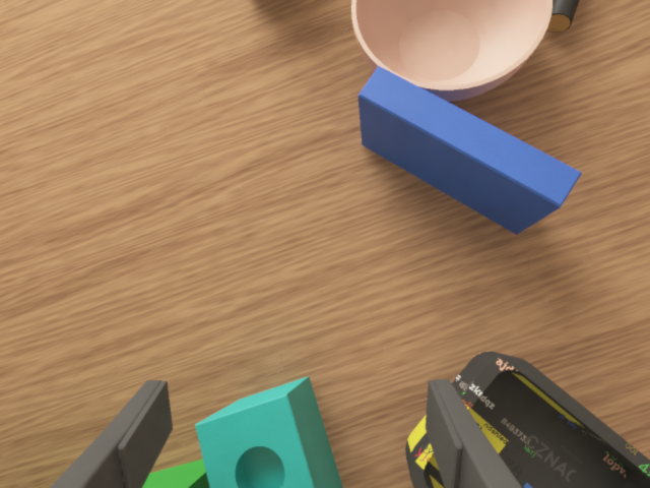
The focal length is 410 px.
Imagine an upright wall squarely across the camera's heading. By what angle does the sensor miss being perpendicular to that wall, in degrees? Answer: 13
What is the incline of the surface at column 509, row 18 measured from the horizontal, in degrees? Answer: 42
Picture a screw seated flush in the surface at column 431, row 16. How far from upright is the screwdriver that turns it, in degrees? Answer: 1
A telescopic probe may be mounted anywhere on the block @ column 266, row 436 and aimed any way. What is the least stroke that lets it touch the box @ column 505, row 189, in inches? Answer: 4.8
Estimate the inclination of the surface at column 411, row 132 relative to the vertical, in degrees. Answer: 0
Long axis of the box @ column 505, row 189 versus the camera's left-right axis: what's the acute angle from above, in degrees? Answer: 34
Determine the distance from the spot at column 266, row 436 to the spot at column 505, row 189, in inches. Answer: 5.6
